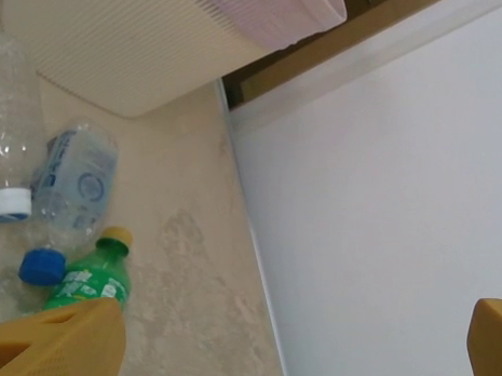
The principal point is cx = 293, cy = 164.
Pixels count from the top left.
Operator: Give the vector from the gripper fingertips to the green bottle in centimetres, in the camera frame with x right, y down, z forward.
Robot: (-17.0, 6.3, 26.0)
